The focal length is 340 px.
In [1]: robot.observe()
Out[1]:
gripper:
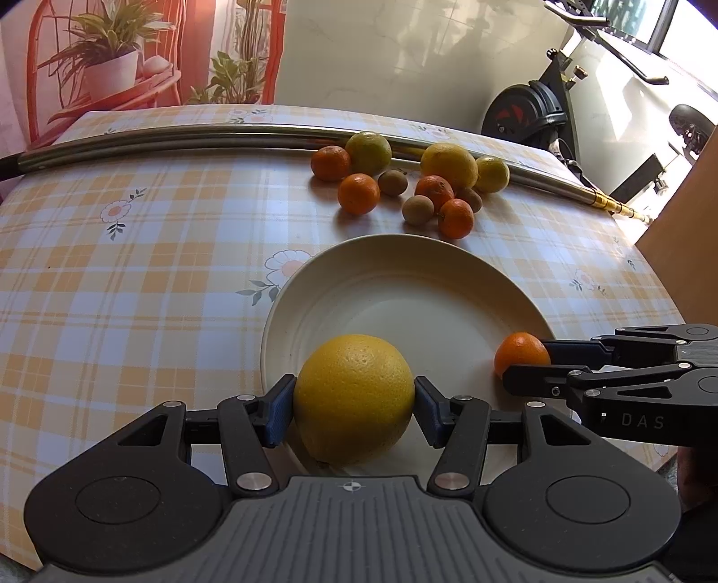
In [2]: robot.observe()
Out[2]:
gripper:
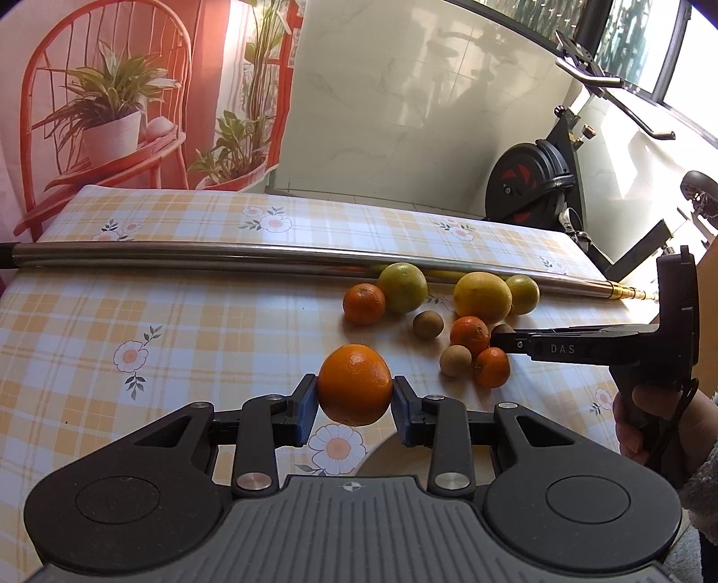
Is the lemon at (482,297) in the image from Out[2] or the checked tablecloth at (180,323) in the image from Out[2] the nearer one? The checked tablecloth.
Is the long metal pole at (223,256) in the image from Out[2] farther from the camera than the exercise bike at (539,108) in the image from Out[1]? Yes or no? No.
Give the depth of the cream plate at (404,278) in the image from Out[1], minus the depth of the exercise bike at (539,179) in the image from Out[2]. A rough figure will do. -33 inches.
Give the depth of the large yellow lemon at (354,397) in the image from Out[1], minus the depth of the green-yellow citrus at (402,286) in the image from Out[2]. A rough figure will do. -7 inches.
